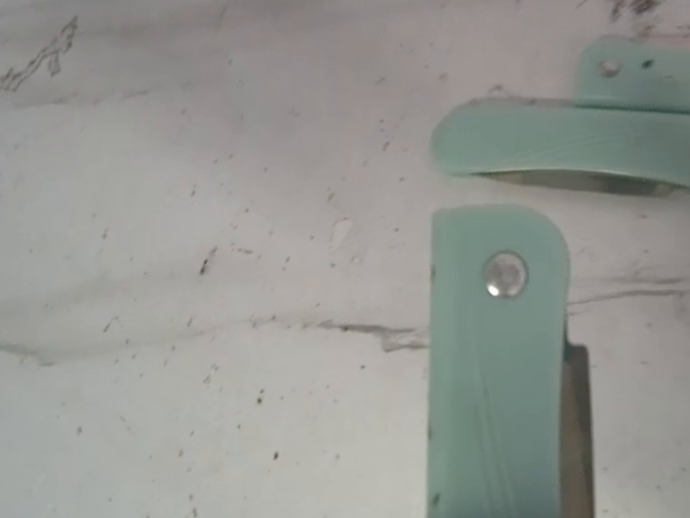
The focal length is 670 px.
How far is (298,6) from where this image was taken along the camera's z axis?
0.27m

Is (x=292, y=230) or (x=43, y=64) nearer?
(x=292, y=230)

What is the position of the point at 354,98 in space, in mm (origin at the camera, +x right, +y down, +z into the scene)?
(5, -54, 244)

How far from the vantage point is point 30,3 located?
1.095 ft

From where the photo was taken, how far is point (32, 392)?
277mm

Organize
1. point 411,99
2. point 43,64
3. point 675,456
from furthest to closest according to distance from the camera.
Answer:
1. point 43,64
2. point 411,99
3. point 675,456

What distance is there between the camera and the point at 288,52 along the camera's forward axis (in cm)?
26.2

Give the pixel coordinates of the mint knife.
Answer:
[493,435]

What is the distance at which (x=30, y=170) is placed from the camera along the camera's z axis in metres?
0.31

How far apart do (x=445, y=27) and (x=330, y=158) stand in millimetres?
60

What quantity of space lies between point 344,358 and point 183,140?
107mm

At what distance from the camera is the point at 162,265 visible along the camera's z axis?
26.5cm

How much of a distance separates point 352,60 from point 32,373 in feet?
0.51

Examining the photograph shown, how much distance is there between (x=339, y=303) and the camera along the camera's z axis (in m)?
0.23

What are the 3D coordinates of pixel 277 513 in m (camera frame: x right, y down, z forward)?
(-0.018, 0.071, 0.222)

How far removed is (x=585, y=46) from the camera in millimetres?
207

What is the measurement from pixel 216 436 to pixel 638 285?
14.2 centimetres

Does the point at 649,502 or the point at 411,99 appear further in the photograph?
the point at 411,99
